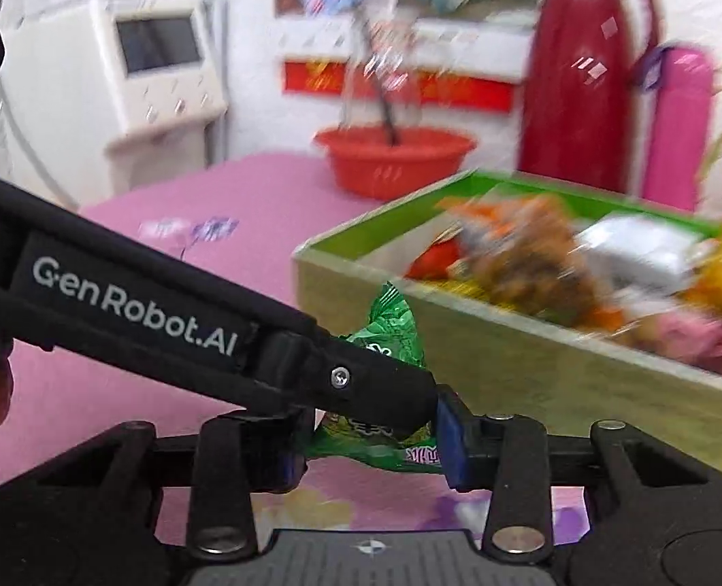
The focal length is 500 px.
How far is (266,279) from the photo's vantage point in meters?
0.368

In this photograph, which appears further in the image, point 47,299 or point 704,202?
point 704,202

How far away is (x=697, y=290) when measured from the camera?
20.9cm

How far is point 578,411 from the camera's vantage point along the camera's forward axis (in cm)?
17.6

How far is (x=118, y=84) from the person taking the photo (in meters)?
0.600

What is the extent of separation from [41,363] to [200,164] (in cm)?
63.8

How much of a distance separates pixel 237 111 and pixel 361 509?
2.472ft

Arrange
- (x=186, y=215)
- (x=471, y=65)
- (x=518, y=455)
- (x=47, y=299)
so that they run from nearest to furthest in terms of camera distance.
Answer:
(x=47, y=299), (x=518, y=455), (x=186, y=215), (x=471, y=65)

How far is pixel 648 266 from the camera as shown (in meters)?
0.216

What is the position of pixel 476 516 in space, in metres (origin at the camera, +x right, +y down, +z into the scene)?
(0.044, 0.088, 0.181)

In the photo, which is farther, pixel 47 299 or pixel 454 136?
pixel 454 136

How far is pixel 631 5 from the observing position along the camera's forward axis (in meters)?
0.441

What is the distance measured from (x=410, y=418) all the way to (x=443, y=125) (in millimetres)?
596

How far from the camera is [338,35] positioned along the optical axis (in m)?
0.637

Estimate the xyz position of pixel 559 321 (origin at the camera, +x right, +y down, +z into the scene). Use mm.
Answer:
(85, 13, 208)

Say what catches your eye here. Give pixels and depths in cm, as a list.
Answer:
- white appliance [147, 65]: 63.9 cm

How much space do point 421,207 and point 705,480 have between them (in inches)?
11.03

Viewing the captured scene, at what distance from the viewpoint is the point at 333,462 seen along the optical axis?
0.687 ft
